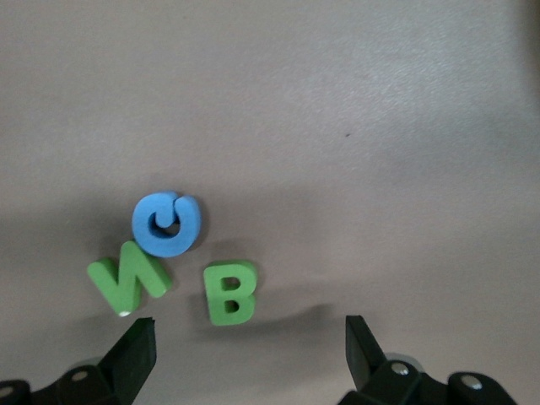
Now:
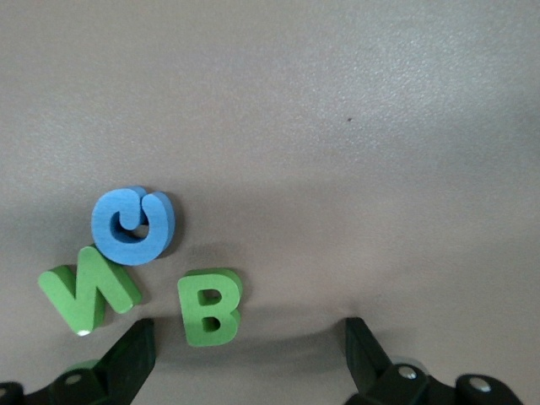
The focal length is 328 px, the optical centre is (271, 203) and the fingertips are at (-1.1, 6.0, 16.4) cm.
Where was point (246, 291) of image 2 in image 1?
[260, 279]
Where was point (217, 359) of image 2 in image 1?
[235, 334]
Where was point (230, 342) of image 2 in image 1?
[247, 321]
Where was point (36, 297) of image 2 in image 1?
[85, 283]
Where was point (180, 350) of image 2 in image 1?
[204, 329]
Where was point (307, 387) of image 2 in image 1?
[310, 359]
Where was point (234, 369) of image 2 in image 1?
[250, 344]
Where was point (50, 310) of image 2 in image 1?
[96, 294]
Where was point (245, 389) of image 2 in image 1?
[259, 361]
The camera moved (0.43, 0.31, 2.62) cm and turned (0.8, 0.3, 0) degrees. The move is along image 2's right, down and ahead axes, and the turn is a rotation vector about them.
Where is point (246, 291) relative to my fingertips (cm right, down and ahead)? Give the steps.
Match in image 1: (260, 279)
Lens distortion: small
With the camera's turn undone = (260, 279) rotated by (-0.8, -0.3, 0) degrees = (258, 284)
Shift in x = 258 − 246 = 12 px
Pixels from centre = 258 − 271 = -13 px
Depth = (focal length × move right − pixels from centre × move ahead) ÷ shift = (328 × 0.43 − (-13) × 2.62) ÷ 12 = (141.04 − (-34.06)) ÷ 12 = 175.1 ÷ 12 = 14.6 cm
Right of the camera = (x − centre x) × depth ÷ focal length = (246 − 271) × 14.6 ÷ 328 = -1.1 cm
Down from the camera = (y − centre y) × depth ÷ focal length = (291 − 203) × 14.6 ÷ 328 = 3.9 cm
From the fingertips = (right, down, depth) − fingertips = (-1.1, 3.9, 14.6) − (-1.1, 6.0, 16.4) = (0.0, -2.1, -1.8) cm
Between the fingers? no
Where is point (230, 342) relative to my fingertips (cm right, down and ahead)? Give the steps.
Match in image 1: (247, 321)
Lens distortion: small
With the camera's turn undone = (247, 321) rotated by (-0.8, -0.3, 0) degrees = (245, 326)
Shift in y = 326 − 342 = -16 px
Pixels from centre = 326 − 203 = 123 px
Depth = (focal length × move down − pixels from centre × move ahead) ÷ shift = (328 × 0.31 − 123 × 2.62) ÷ (-16) = (101.68 − 322.26) ÷ (-16) = -220.58 ÷ (-16) = 13.8 cm
Right of the camera = (x − centre x) × depth ÷ focal length = (230 − 271) × 13.8 ÷ 328 = -1.7 cm
Down from the camera = (y − centre y) × depth ÷ focal length = (342 − 203) × 13.8 ÷ 328 = 5.8 cm
From the fingertips = (right, down, depth) − fingertips = (-1.7, 5.8, 13.8) − (-1.1, 6.0, 16.4) = (-0.6, -0.2, -2.6) cm
Between the fingers? maybe
